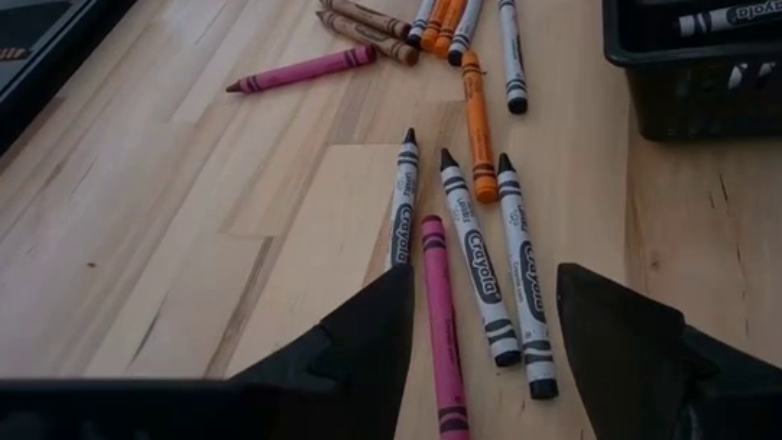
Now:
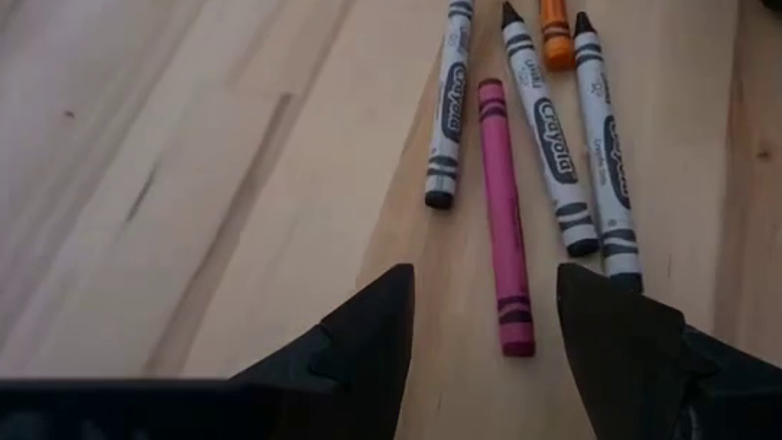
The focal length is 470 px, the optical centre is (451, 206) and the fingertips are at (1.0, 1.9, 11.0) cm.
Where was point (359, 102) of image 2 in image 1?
[327, 240]
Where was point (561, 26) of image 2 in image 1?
[486, 168]
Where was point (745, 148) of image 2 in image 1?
[640, 260]
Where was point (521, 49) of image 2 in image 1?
[454, 189]
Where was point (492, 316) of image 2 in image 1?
[435, 426]
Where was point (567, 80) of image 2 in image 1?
[495, 210]
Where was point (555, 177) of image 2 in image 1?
[482, 298]
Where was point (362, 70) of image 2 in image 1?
[330, 212]
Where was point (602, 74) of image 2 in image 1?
[519, 206]
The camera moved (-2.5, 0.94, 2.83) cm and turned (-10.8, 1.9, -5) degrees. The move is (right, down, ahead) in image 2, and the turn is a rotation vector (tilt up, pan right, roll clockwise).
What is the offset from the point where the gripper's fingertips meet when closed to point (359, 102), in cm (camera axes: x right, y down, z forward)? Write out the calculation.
Match in image 1: (327, 240)
Lens distortion: small
With the camera's turn undone = (327, 240) rotated by (10.8, -1.9, 5) degrees = (311, 139)
Disparity in x = 311 − 359 = -48 px
Pixels from centre = 311 − 451 = -140 px
Depth = (focal length × move right − pixels from centre × move ahead) / disparity = (470 × (-2.5) − (-140) × 2.83) / (-48) = (-1175 − (-396.2)) / (-48) = -778.8 / (-48) = 16.2 cm
Right of the camera = (x − centre x) × depth / focal length = (359 − 451) × 16.2 / 470 = -3.2 cm
Down from the camera = (y − centre y) × depth / focal length = (102 − 206) × 16.2 / 470 = -3.6 cm
From the fingertips = (right, down, depth) − fingertips = (-3.2, -3.6, 16.2) − (1.0, 1.9, 11.0) = (-4.2, -5.5, 5.2) cm
Between the fingers? no
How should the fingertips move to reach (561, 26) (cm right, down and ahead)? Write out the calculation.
Match in image 1: (486, 168)
Lens distortion: small
With the camera's turn undone = (486, 168) rotated by (10.8, -1.9, 5) degrees = (478, 79)
Disparity in x = 478 − 561 = -83 px
Pixels from centre = 478 − 451 = 27 px
Depth = (focal length × move right − pixels from centre × move ahead) / disparity = (470 × (-2.5) − 27 × 2.83) / (-83) = (-1175 − 76.41) / (-83) = -1251.41 / (-83) = 15.1 cm
Right of the camera = (x − centre x) × depth / focal length = (561 − 451) × 15.1 / 470 = 3.5 cm
Down from the camera = (y − centre y) × depth / focal length = (26 − 206) × 15.1 / 470 = -5.8 cm
From the fingertips = (right, down, depth) − fingertips = (3.5, -5.8, 15.1) − (1.0, 1.9, 11.0) = (2.5, -7.7, 4.1) cm
Between the fingers? no
